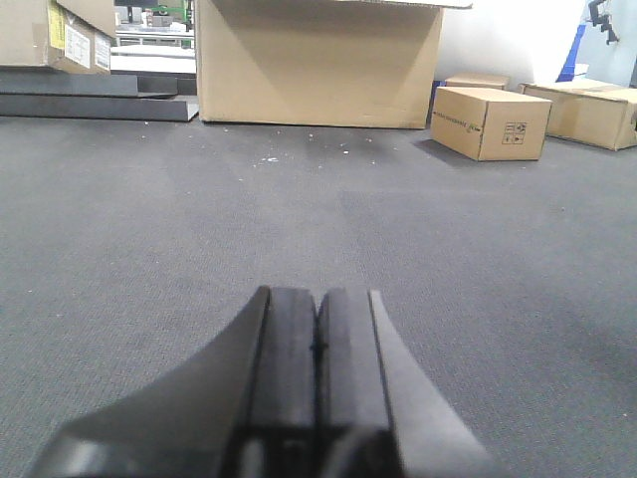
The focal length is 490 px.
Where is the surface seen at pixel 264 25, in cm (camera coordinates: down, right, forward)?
(-33.6, -7.4, 86.6)

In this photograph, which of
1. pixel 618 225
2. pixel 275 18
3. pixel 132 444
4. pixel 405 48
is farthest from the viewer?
pixel 405 48

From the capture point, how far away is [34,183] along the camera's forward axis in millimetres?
588

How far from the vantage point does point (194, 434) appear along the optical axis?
0.063 metres

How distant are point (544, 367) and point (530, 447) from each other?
7.6cm

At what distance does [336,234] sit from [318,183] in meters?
0.155

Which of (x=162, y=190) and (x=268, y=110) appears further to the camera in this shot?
(x=268, y=110)

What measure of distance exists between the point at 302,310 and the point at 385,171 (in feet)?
2.044

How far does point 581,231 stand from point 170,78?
37.87 inches

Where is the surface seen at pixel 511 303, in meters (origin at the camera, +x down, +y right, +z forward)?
(0.068, 0.163, 0.394)

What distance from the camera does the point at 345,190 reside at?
2.043 feet

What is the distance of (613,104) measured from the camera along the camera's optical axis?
0.883 meters

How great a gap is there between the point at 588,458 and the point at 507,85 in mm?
896

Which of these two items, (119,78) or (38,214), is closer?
(38,214)

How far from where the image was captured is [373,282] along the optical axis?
414 mm

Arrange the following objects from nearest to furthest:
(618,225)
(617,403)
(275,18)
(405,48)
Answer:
(617,403) → (618,225) → (275,18) → (405,48)

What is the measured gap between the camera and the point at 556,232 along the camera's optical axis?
1.760 feet

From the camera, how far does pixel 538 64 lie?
106.2 cm

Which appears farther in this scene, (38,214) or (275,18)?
(275,18)

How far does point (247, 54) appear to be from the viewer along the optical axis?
2.881 ft

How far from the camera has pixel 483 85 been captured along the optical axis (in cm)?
96.7

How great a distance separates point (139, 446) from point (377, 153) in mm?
759

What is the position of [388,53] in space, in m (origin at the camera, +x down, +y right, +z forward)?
(-0.306, 0.153, 0.919)
